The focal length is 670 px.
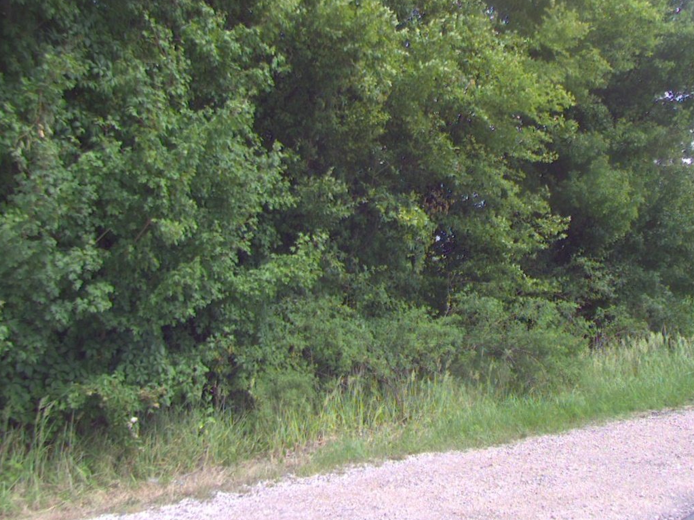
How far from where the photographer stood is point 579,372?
882 cm

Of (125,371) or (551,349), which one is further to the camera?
(551,349)

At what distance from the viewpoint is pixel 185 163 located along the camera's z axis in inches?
221

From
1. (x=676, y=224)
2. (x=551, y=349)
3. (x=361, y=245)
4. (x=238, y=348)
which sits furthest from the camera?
(x=676, y=224)

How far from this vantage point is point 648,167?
12.8 metres

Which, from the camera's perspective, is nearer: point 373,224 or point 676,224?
point 373,224

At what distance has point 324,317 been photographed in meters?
8.84

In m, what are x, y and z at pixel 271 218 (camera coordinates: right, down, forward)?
(-0.98, -0.51, 8.69)

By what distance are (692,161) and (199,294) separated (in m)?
11.2

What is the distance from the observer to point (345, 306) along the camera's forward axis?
30.2ft

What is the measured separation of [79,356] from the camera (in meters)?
6.47

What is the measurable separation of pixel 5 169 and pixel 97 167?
1594 millimetres

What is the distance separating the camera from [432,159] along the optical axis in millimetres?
9444

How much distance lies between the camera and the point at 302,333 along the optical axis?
820 cm

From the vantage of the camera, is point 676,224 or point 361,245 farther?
point 676,224

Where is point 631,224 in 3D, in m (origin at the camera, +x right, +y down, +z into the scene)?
(5.48, -0.66, 13.21)

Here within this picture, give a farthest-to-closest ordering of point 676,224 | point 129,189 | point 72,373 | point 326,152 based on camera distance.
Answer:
point 676,224, point 326,152, point 72,373, point 129,189

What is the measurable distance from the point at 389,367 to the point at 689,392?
4354 millimetres

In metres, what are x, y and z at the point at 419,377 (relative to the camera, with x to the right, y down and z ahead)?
(0.98, 1.54, 9.16)

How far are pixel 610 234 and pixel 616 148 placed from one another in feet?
4.97

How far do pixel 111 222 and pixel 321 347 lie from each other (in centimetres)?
361

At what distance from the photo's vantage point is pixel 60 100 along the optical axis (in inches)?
221

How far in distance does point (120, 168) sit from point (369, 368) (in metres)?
4.23
